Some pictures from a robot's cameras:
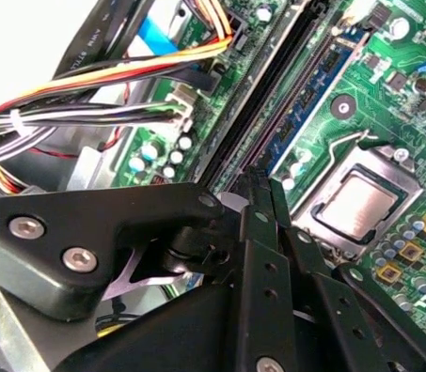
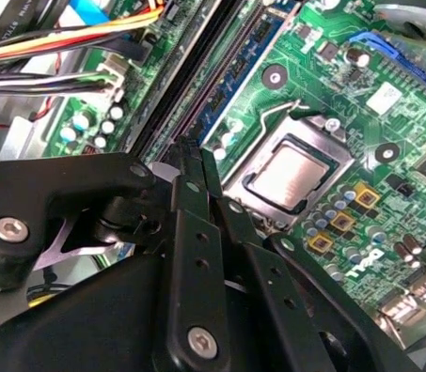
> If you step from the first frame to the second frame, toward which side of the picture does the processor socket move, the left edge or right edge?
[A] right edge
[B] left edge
[B]
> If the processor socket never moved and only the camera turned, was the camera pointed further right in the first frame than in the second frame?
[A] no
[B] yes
[A]
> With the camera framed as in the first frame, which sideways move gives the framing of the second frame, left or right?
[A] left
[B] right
[B]
